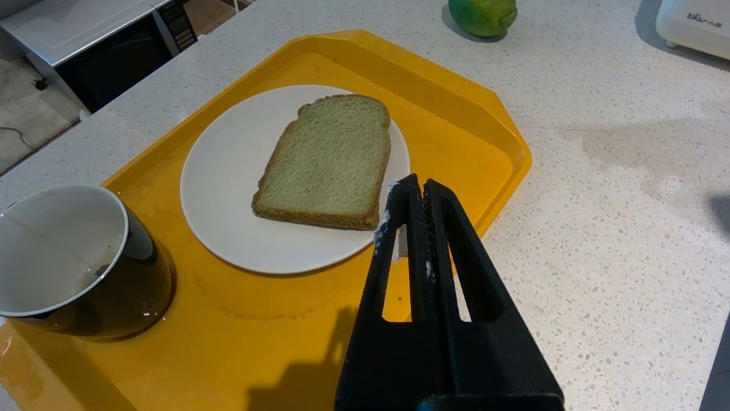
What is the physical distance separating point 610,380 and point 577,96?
0.942 ft

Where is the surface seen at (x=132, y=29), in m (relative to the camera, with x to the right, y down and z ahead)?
(-0.770, -0.586, 1.441)

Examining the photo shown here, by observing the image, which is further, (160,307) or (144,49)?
(144,49)

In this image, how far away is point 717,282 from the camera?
32.5 centimetres

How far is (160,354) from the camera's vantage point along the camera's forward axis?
0.31m

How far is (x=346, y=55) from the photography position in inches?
18.34

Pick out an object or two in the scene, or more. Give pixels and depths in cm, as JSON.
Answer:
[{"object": "pale green bread", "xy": [326, 159], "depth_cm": 36.8}, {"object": "black mug", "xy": [62, 263], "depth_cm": 30.6}, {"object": "white plate", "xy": [224, 185], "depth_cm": 38.1}]

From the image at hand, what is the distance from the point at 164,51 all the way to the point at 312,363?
1.61 m

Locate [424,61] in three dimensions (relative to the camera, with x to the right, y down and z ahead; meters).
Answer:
(0.061, -0.148, 0.436)

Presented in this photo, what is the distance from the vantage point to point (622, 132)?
1.351 ft

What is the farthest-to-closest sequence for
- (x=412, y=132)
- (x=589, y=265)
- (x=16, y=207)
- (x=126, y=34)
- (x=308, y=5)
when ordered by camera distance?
(x=126, y=34) → (x=308, y=5) → (x=412, y=132) → (x=589, y=265) → (x=16, y=207)

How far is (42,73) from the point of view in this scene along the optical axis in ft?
5.02

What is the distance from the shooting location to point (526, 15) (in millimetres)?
517

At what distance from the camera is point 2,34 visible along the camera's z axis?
4.763ft

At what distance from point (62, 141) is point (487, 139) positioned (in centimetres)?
42.0

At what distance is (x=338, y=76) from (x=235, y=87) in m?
0.11

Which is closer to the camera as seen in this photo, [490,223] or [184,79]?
[490,223]

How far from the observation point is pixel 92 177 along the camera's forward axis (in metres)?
0.41
